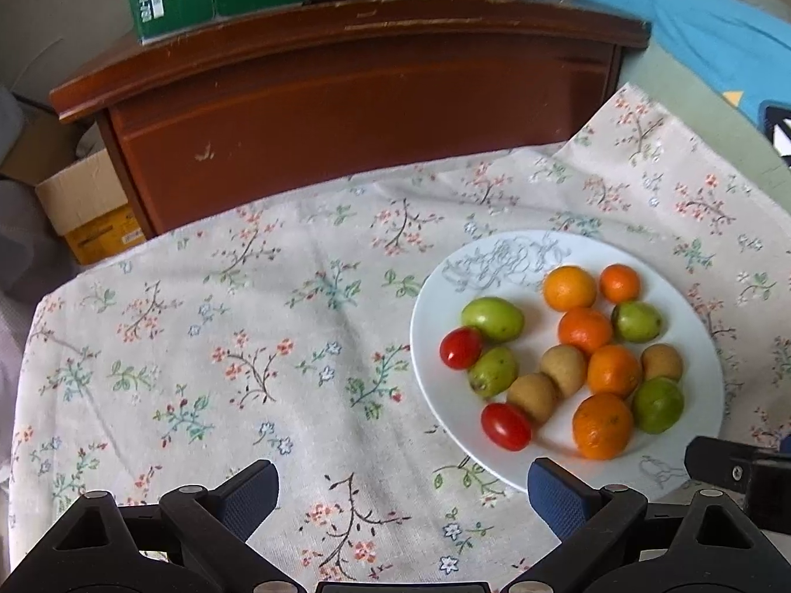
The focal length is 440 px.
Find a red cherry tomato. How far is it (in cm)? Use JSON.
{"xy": [505, 424], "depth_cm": 20.0}
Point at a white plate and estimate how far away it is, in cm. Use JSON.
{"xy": [508, 266], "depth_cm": 28.8}
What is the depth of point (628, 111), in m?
0.303
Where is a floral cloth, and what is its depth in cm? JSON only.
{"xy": [249, 334], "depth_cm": 26.8}
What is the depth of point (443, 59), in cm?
27.6
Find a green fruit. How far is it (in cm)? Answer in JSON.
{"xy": [498, 318], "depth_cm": 24.0}
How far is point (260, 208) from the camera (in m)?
0.329
